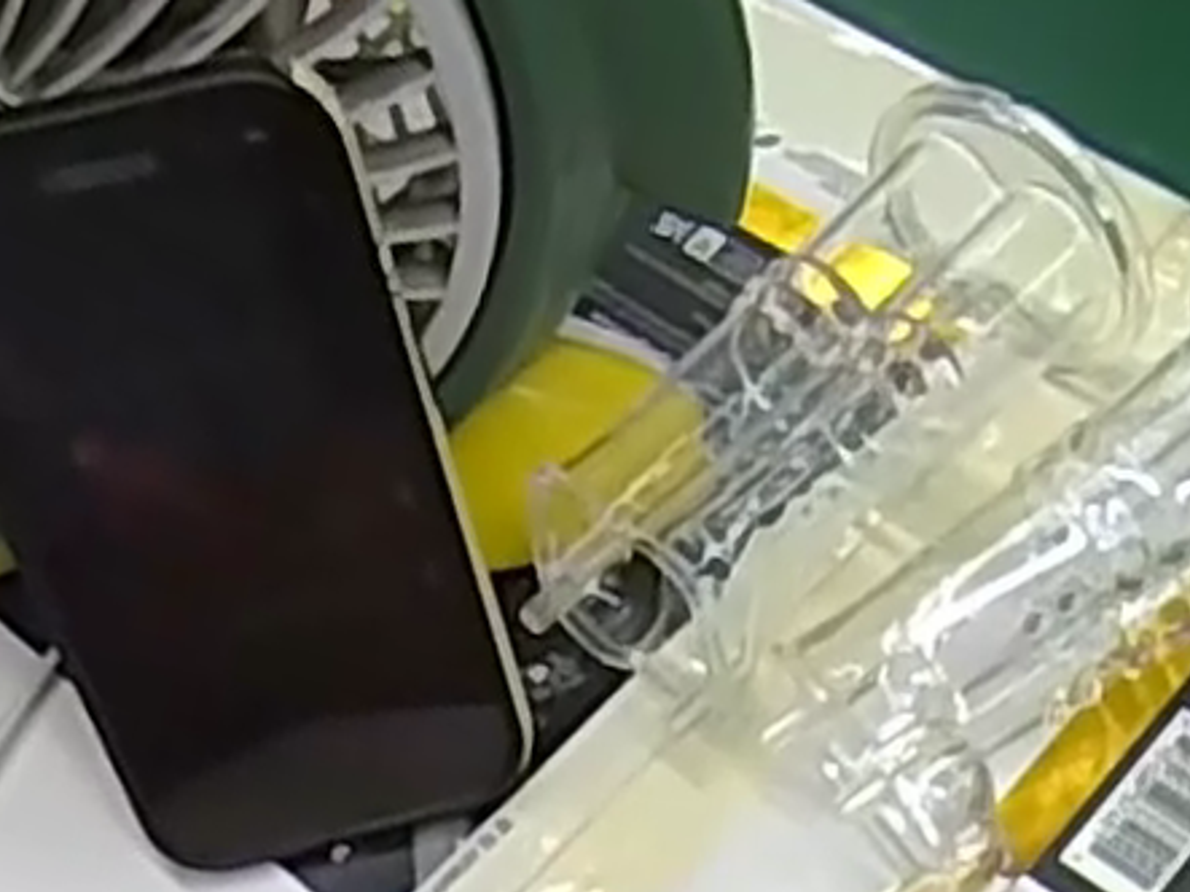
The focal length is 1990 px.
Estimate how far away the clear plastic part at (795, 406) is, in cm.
40.5
